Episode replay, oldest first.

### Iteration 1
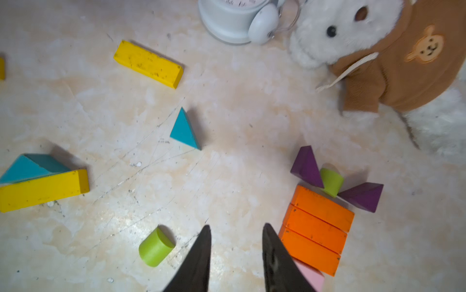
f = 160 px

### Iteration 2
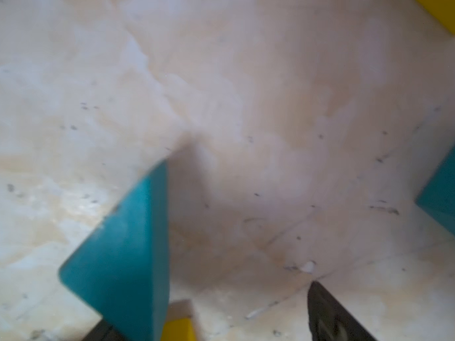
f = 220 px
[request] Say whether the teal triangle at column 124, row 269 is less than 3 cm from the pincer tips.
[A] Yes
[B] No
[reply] [B] No
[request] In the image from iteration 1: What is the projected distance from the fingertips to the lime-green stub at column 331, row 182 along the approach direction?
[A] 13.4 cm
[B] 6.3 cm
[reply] [A] 13.4 cm
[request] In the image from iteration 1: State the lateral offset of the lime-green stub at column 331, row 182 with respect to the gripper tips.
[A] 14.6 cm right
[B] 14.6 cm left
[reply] [A] 14.6 cm right
